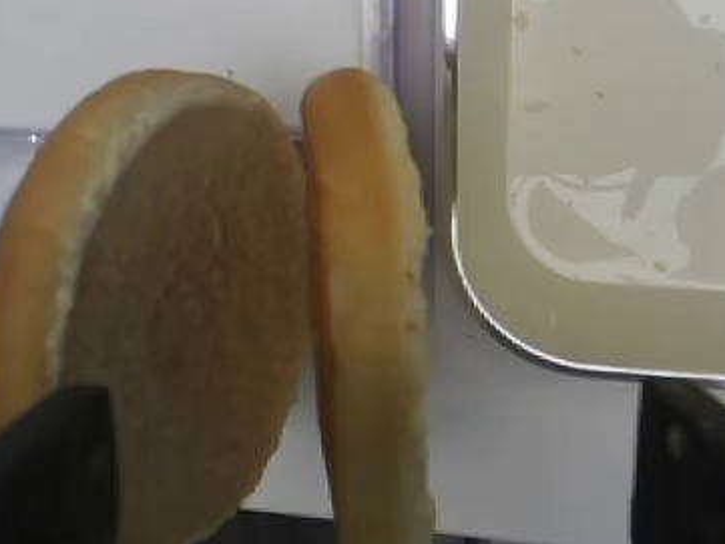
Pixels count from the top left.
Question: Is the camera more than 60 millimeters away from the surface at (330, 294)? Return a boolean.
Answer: True

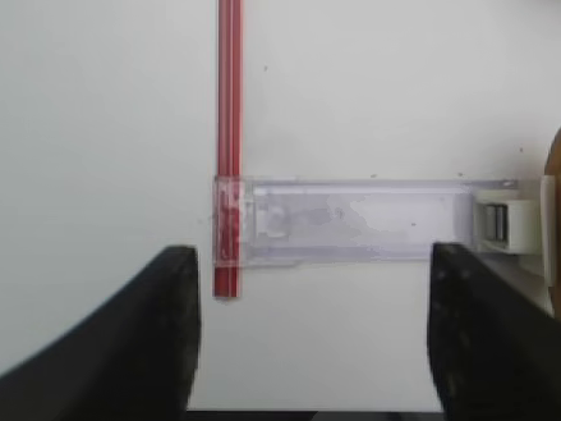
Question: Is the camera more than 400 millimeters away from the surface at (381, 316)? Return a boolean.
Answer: False

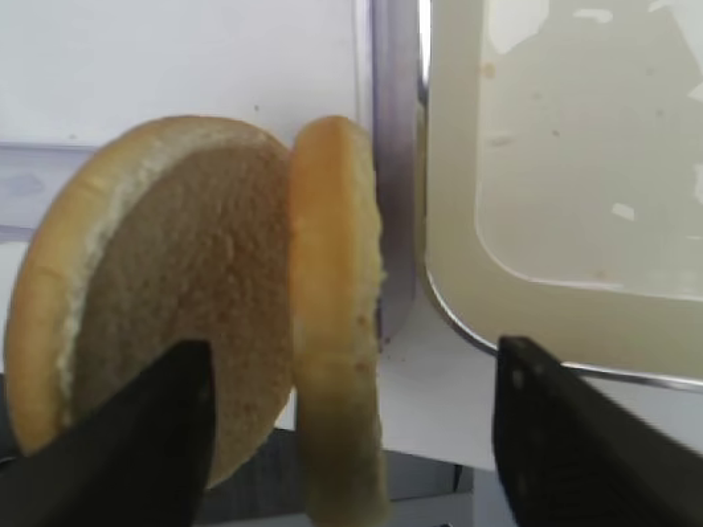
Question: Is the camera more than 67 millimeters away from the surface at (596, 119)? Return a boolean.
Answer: True

